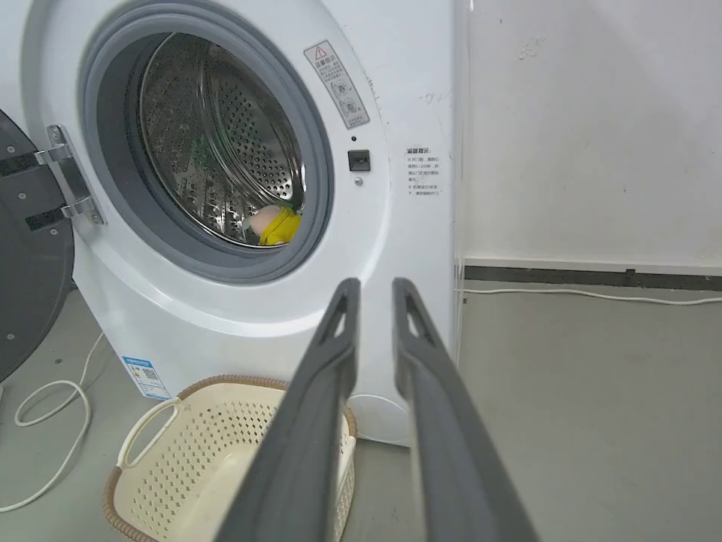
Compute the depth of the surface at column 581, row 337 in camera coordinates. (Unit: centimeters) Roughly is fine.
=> 78 cm.
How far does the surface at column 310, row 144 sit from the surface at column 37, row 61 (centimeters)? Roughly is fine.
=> 36 cm.
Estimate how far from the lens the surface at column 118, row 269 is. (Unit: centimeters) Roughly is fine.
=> 57 cm.
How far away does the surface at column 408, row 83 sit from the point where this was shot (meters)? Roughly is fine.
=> 0.31 m.
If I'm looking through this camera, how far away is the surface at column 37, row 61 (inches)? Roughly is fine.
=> 17 in.
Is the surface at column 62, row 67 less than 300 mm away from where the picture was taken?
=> No.
